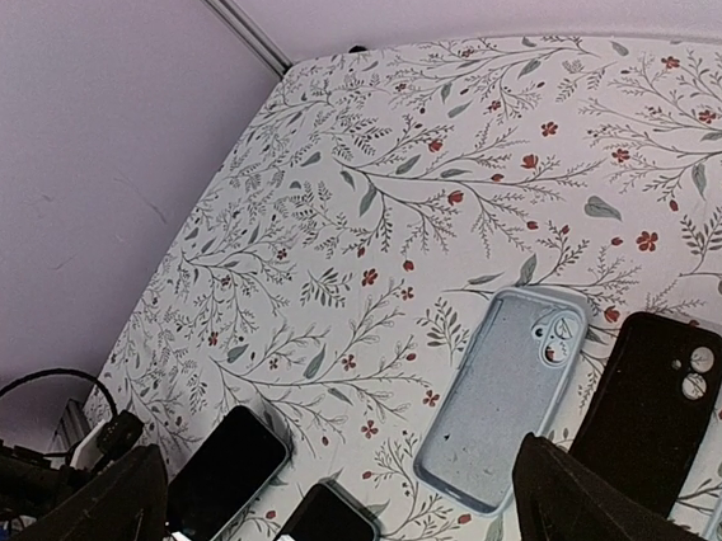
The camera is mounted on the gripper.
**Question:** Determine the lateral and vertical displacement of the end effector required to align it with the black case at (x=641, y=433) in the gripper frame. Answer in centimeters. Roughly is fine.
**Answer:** right: 18; down: 9

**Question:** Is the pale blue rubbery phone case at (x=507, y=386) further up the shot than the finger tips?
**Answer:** yes

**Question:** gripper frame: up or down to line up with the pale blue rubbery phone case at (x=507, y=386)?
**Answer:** down

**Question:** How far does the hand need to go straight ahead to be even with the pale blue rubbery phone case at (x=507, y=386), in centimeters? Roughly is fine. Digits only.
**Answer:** 14

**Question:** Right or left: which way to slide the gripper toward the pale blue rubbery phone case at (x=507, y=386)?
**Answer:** right

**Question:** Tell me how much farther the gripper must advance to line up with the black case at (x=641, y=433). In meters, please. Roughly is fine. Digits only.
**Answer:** 0.07

